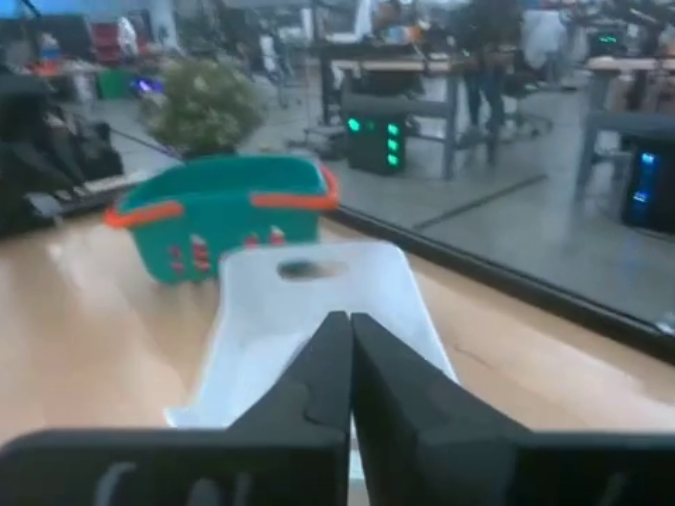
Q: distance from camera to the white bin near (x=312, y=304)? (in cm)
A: 39.1cm.
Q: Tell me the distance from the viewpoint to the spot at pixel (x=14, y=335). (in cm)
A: 41.8cm.
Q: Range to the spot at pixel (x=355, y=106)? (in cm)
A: 383.0cm.
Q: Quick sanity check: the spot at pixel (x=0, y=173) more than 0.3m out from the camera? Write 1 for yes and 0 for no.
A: 1
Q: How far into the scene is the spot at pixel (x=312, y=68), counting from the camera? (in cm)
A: 423.0cm.
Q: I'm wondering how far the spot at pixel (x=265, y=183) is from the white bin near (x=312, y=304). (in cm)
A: 24.7cm.
